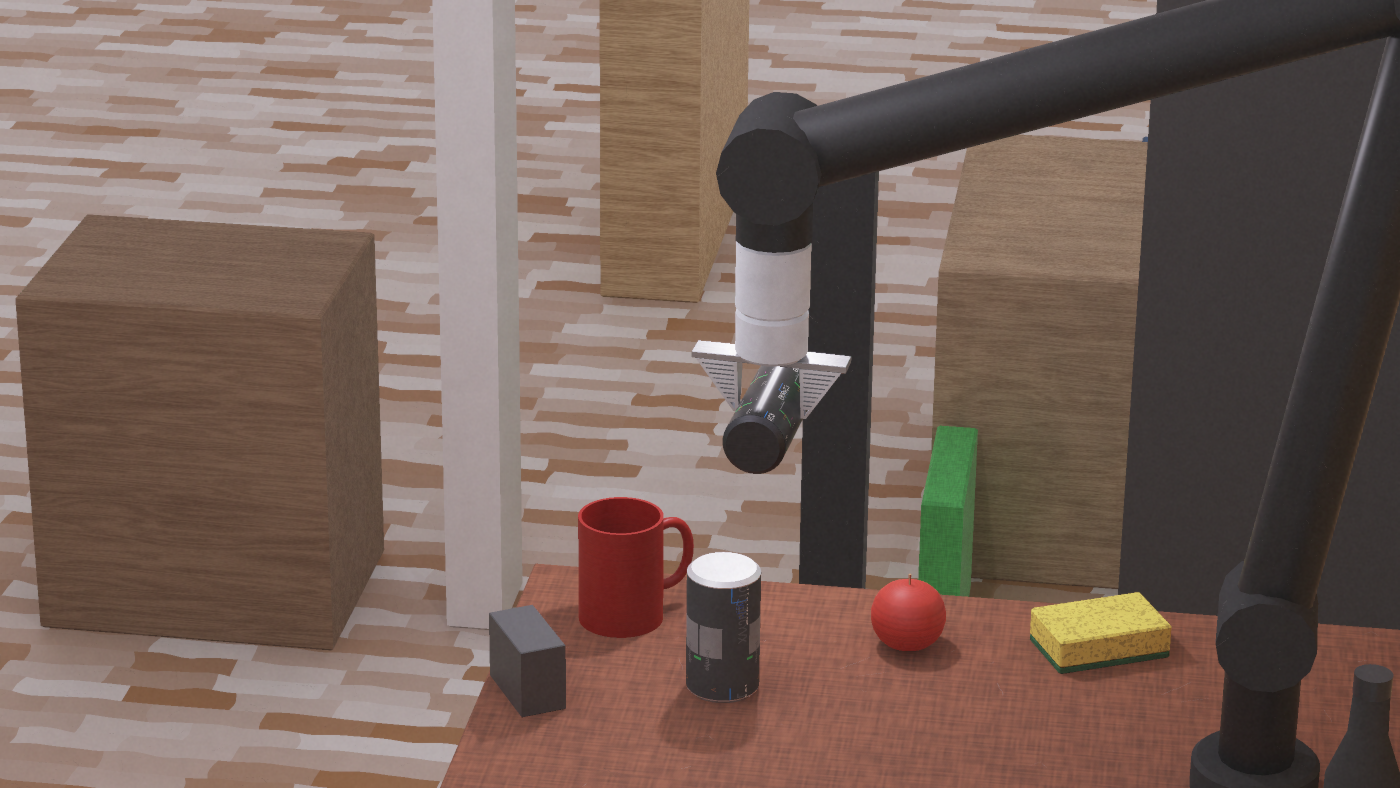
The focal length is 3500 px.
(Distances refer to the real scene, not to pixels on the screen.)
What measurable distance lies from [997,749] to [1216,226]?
1105 mm

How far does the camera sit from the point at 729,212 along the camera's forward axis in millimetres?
5936

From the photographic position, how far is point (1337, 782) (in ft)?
8.967

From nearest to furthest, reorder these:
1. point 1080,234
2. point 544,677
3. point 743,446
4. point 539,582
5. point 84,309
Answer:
1. point 743,446
2. point 544,677
3. point 539,582
4. point 84,309
5. point 1080,234

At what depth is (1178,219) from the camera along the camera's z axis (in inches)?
157.08

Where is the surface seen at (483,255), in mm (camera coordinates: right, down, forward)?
(-272, -174, 4385)

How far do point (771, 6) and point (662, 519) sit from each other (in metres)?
3.921

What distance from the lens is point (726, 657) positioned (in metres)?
3.105

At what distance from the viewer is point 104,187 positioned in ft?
19.938

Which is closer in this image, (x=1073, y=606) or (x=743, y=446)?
(x=743, y=446)

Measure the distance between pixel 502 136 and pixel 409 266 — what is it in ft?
4.646

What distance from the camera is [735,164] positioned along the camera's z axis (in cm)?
279.5

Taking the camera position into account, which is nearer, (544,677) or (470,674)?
(544,677)

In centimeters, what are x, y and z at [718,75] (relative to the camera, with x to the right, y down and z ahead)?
(3.0, -51.7, 567.4)

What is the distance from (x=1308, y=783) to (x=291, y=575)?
1.879m

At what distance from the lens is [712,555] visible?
3.125 meters

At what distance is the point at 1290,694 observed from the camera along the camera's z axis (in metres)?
2.930
